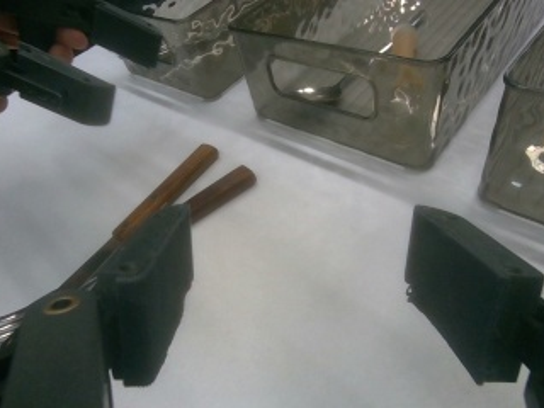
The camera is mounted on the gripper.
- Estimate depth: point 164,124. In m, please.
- About 0.336 m
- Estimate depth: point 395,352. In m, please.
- About 0.169 m
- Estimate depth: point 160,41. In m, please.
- About 0.224 m
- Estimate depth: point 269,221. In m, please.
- About 0.235 m
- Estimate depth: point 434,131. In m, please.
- About 0.213 m
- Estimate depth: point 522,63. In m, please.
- About 0.169 m
